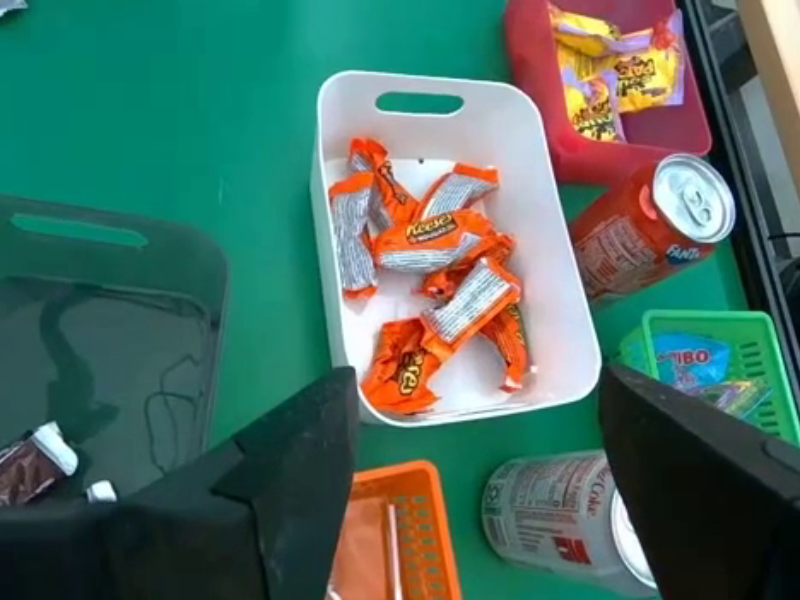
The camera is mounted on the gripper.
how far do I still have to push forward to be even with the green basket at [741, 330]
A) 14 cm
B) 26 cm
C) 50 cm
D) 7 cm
B
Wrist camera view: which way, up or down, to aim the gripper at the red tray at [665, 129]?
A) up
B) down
A
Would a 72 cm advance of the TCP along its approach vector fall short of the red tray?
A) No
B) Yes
A
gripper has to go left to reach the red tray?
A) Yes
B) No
B
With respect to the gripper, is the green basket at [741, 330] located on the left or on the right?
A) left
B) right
B
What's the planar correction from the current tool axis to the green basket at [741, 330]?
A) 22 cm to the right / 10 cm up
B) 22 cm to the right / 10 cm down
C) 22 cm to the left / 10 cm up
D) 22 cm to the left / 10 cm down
B
